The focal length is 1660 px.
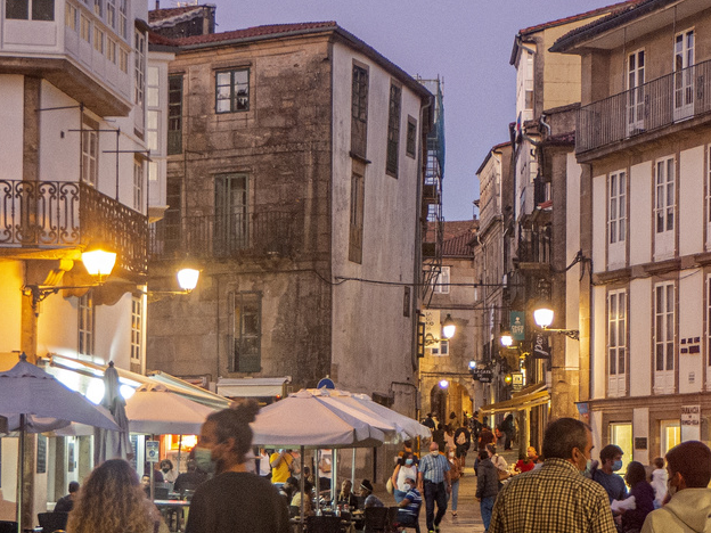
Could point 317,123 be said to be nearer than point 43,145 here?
No

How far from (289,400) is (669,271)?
17581 millimetres

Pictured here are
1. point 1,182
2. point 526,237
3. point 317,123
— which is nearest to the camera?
point 1,182

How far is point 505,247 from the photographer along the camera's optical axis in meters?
76.4

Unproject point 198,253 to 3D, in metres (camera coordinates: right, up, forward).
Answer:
(-4.69, 0.39, 49.93)

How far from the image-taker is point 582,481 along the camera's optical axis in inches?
292

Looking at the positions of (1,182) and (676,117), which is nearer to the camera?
(1,182)

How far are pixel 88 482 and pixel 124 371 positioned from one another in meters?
27.5

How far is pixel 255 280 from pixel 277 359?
7.90ft

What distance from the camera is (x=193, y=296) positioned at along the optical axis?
4963cm

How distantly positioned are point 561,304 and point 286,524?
148 ft

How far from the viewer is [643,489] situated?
55.2ft

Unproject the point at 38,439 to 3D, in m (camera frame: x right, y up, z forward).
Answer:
(-5.79, -3.15, 30.35)

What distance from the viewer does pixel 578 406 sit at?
44.9m

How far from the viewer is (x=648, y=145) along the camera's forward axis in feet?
135

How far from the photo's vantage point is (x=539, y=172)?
187 ft

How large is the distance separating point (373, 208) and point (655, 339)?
45.5 feet

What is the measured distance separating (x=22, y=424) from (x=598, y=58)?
2807 centimetres

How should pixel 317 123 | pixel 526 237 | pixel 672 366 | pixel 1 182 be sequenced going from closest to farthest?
pixel 1 182
pixel 672 366
pixel 317 123
pixel 526 237

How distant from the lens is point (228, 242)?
49.4 metres

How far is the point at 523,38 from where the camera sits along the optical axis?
65864mm

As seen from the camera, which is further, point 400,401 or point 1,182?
point 400,401

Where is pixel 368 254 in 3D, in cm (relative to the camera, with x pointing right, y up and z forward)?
(41, 37, 5162)
